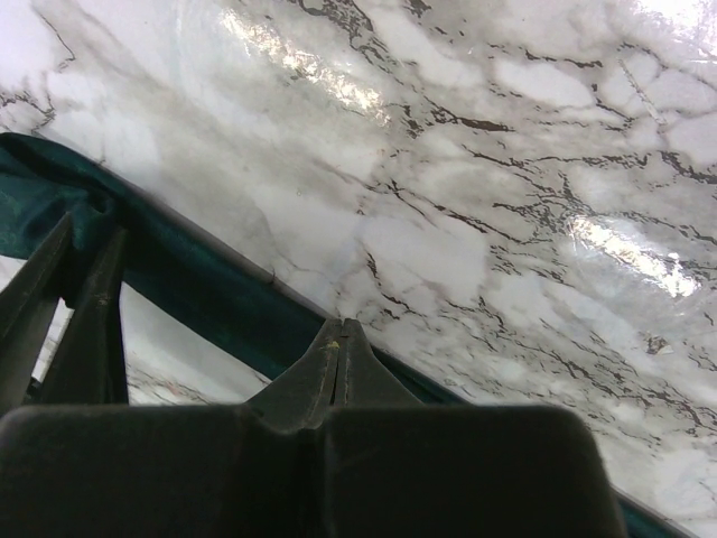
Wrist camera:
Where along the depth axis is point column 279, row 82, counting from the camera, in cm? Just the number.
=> 12.6
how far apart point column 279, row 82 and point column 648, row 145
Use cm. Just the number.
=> 9.8
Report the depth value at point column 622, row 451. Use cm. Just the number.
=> 16.1
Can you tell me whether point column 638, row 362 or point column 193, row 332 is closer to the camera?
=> point column 638, row 362
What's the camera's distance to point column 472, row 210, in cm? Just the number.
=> 12.9
